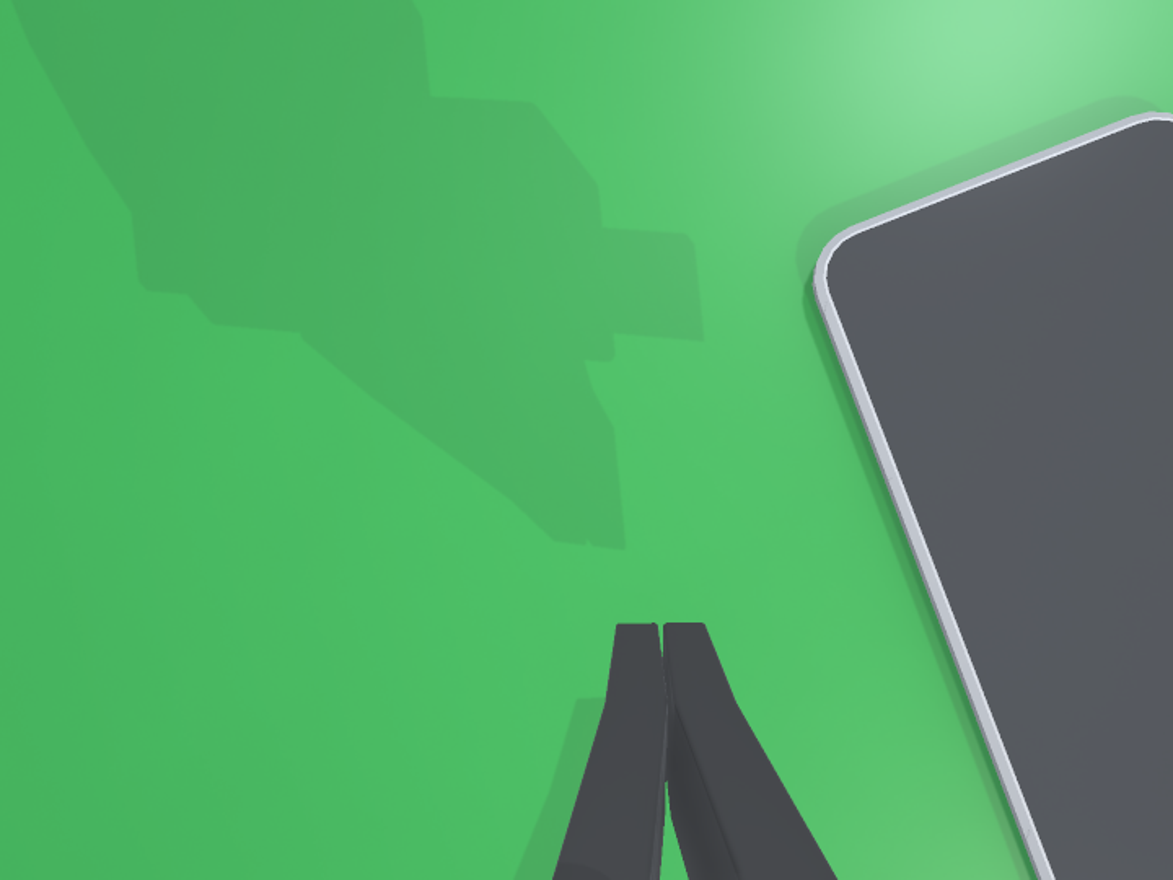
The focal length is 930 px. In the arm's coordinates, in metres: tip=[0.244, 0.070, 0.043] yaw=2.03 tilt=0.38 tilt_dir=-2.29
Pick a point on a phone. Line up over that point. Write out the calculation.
Phone: pixel (1038, 468)
Where the gripper would land: (675, 632)
Gap right in the picture: about 0.066 m
Gap up in the picture: about 0.032 m
Picture right, in the arm's axes = (cos(yaw), sin(yaw)) = (cos(2.03), sin(2.03)) = (-0.443, 0.896)
Picture up, in the arm's axes = (-sin(yaw), cos(yaw)) = (-0.896, -0.443)
Move = gap right * picture right + gap up * picture up = 0.066 * (-0.443, 0.896) + 0.032 * (-0.896, -0.443) = (-0.058, 0.045) m
Goal = tip + move = (0.244, 0.070) + (-0.058, 0.045) = (0.186, 0.115) m
Distance to move = sqrt((-0.058)^2 + 0.045^2) = 0.073 m
Lined up before moving (within 0.02 m)? 0.073 >= 0.02, so no
